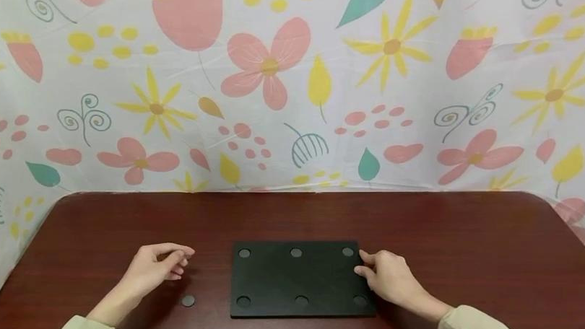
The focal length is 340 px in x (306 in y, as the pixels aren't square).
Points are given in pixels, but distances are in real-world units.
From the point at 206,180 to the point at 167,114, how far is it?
0.184 m

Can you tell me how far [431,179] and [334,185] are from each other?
19.4 cm

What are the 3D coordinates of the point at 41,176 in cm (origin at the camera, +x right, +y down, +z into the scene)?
(-49.5, 2.5, 62.8)

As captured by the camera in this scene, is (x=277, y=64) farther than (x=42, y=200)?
No

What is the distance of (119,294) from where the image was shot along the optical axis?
39.6 centimetres

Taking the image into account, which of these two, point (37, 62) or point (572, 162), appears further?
point (572, 162)

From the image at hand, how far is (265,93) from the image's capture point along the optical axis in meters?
0.558

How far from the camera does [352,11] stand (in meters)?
0.495

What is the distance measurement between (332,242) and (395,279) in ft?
0.509

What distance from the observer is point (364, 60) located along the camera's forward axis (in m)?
0.544

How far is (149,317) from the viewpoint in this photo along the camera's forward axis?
0.482m

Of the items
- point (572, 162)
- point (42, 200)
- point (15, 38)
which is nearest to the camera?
point (15, 38)

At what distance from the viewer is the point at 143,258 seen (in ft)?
1.484

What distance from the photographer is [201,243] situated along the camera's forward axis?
0.598 meters

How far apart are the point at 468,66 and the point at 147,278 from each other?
21.94 inches

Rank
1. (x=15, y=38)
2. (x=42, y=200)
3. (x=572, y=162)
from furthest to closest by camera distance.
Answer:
1. (x=572, y=162)
2. (x=42, y=200)
3. (x=15, y=38)

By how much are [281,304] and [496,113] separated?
50.0cm

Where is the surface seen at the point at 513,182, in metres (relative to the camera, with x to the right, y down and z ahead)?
(0.442, 0.044, 0.747)

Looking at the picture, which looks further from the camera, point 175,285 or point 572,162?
point 572,162

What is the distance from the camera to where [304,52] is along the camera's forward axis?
1.728ft

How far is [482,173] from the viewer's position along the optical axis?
0.734 meters

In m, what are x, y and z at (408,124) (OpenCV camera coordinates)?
(0.198, -0.075, 0.634)

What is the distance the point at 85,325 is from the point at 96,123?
370mm
